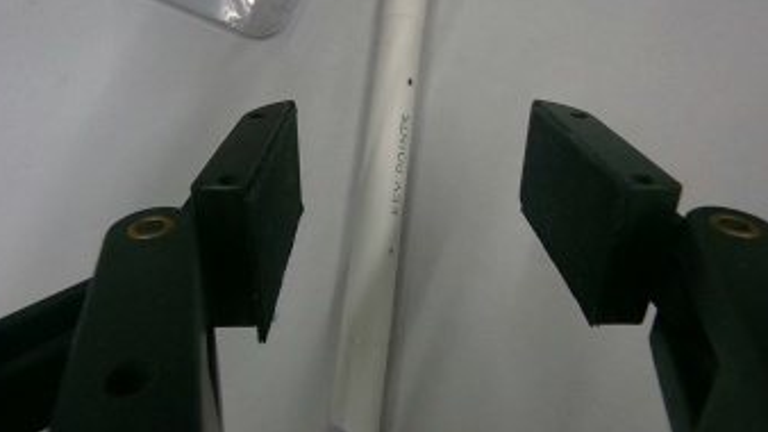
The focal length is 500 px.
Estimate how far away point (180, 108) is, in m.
0.150
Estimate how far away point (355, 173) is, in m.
0.147
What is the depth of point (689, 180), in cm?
14.9
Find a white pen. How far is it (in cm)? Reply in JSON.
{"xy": [387, 196], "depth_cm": 13.3}
